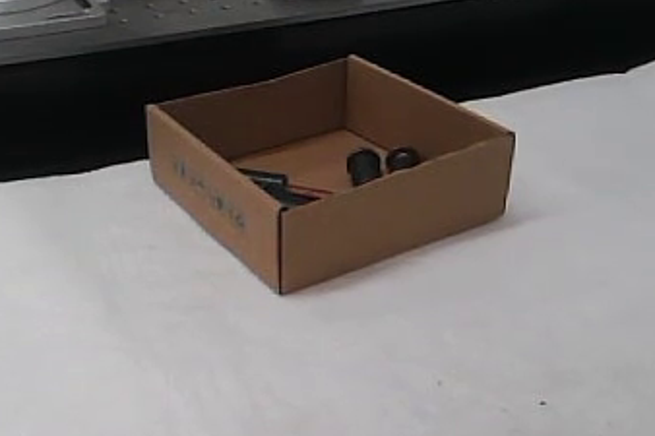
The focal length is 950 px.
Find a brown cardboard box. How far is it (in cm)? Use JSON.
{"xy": [299, 124], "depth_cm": 61.6}
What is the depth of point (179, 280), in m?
0.491
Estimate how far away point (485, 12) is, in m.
0.709
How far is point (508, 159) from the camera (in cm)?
51.4
